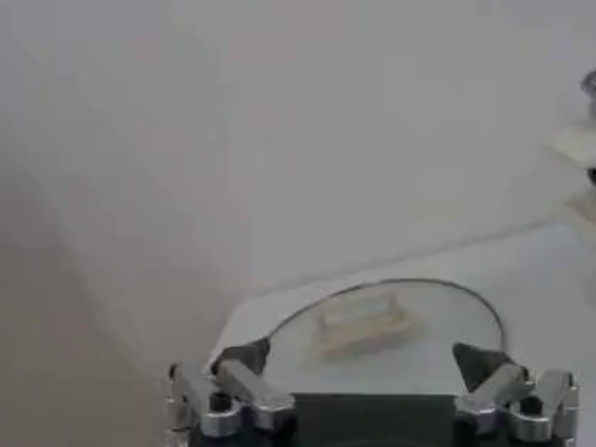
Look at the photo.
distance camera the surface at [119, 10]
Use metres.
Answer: 0.612 metres
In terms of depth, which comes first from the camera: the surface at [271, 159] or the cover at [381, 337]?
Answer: the cover at [381, 337]
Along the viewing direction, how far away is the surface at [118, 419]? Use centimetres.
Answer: 87.5 centimetres
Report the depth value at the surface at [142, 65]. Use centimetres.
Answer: 63.3 centimetres
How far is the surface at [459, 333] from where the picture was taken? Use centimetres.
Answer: 47.6 centimetres
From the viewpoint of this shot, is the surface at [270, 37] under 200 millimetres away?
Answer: no
